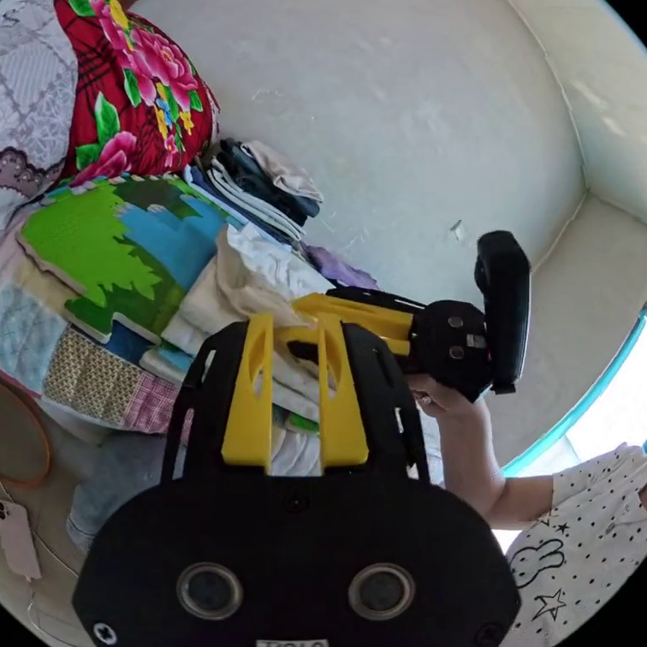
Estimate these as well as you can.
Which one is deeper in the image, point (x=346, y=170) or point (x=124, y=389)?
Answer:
Point (x=346, y=170).
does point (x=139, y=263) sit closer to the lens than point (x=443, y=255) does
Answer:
Yes.
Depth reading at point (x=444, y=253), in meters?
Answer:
1.683 m.
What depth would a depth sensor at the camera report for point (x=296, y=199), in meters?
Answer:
0.819 m.
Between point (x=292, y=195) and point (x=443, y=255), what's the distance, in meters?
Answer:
1.369 m.
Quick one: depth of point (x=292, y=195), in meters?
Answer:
0.802 m.
